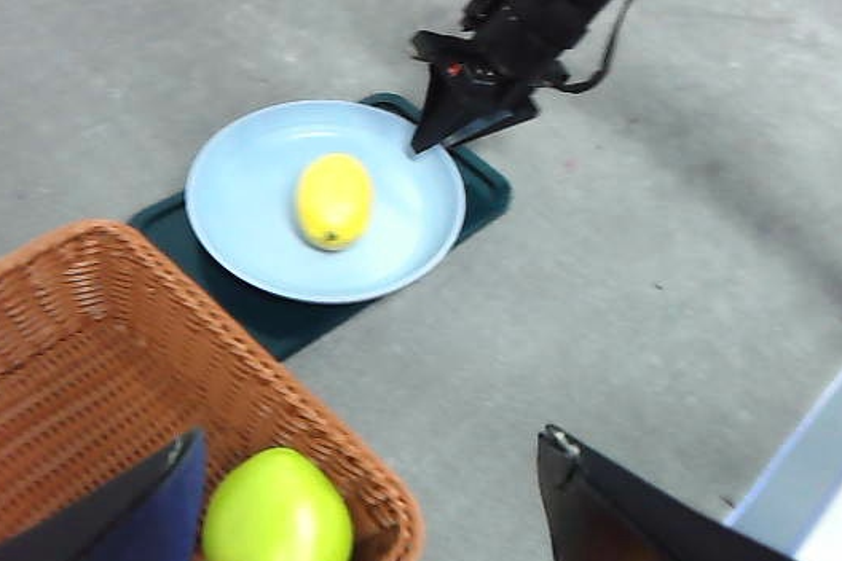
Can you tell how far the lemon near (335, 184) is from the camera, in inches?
Approximately 20 inches.
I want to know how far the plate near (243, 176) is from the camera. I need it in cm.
Approximately 55 centimetres.
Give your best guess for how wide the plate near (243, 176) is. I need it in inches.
Approximately 8 inches.
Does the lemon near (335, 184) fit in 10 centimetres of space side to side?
Yes.
